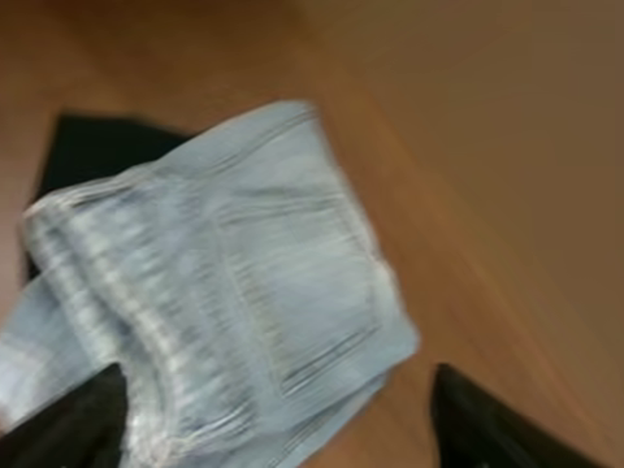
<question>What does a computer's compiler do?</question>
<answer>A compiler translates source code written by a programmer into a form that a computer can run, such as machine code.</answer>
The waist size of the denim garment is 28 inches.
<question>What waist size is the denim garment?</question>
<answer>The denim garment has a waist size of 28 inches.</answer>
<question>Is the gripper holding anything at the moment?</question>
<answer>No, its dark fingers are apart at the bottom edge and don't appear to be holding anything.</answer>
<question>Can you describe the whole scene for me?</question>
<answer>A piece of light blue denim with visible seams lies folded on a brown surface, with something black sticking out from beneath or behind it. Two dark, blurry gripper fingers show at the bottom edge, and a plain brownish area fills the upper right.</answer>
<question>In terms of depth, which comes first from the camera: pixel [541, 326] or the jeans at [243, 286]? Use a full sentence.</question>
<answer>Of the jeans at [243, 286] and pixel [541, 326], the one nearer the lens is the jeans at [243, 286].</answer>
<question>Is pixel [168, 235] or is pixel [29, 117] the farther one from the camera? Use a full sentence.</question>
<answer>Depth comparison of pixel [168, 235] and pixel [29, 117]: the farther is pixel [29, 117].</answer>
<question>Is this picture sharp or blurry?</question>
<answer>Quite blurry and soft.</answer>
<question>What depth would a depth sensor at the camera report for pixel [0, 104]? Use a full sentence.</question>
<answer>In this image, the depth of pixel [0, 104] is roughly 31.5 centimetres.</answer>
